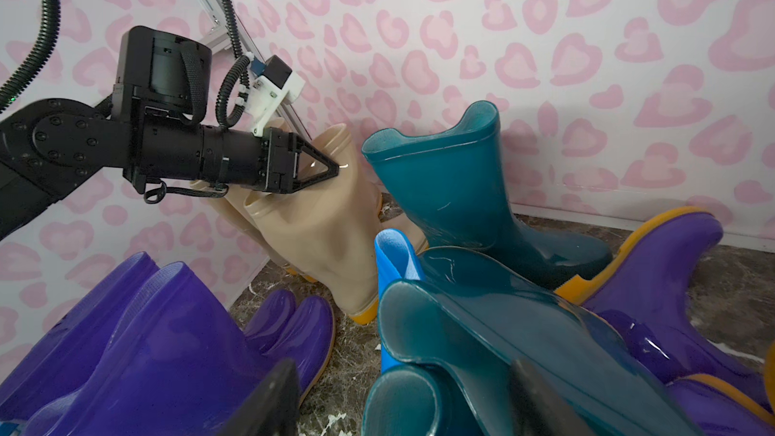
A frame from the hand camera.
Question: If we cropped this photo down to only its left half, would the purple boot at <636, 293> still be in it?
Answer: no

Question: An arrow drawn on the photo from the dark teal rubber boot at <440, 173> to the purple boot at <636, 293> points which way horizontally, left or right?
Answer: right

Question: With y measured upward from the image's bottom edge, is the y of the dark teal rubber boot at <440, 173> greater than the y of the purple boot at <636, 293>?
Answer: yes

